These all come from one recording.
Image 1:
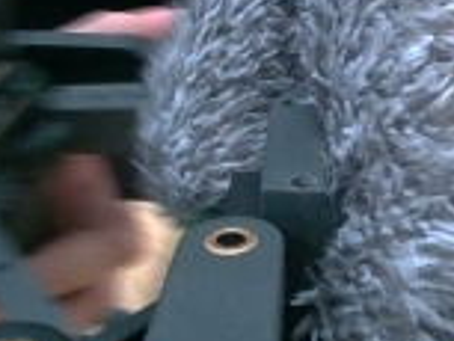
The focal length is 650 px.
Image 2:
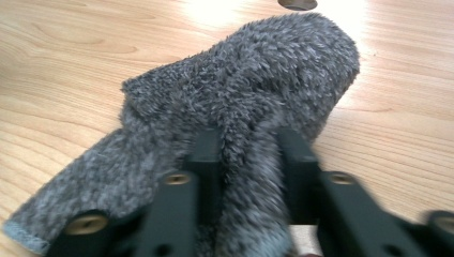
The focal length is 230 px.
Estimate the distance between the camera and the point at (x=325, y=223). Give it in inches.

About 2.6 in.

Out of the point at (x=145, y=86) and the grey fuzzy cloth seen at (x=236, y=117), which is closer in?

The grey fuzzy cloth seen at (x=236, y=117).

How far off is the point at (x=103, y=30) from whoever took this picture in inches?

About 9.9 in.

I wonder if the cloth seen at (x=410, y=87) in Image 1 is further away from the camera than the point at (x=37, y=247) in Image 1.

No.

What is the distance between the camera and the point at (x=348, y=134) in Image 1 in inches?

About 3.3 in.

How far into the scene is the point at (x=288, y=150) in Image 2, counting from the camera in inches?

About 3.1 in.

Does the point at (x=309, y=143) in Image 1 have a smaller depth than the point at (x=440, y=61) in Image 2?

Yes.

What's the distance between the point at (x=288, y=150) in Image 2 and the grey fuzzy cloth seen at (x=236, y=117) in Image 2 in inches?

About 1.1 in.

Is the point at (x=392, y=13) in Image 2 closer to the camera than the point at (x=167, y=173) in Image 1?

No.

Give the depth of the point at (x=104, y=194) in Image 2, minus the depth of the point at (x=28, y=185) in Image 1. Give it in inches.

-3.1 in.

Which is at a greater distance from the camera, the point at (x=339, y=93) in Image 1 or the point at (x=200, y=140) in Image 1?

The point at (x=200, y=140) in Image 1.

